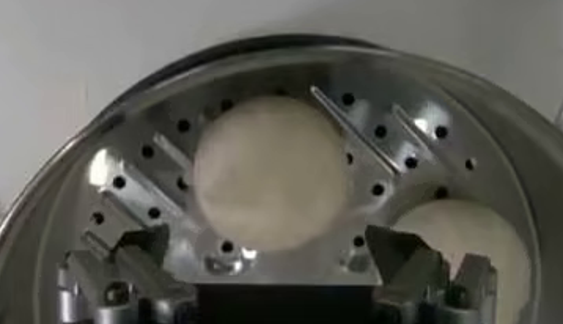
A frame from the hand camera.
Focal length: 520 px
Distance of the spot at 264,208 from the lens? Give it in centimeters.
Maybe 23 centimeters.
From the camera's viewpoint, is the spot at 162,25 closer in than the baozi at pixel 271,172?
no
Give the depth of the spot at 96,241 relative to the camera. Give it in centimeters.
That's 27 centimeters.
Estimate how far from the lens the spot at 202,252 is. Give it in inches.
Depth: 11 inches.
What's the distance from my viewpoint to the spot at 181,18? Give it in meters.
Maybe 0.39 meters.
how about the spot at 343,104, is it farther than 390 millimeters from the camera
no
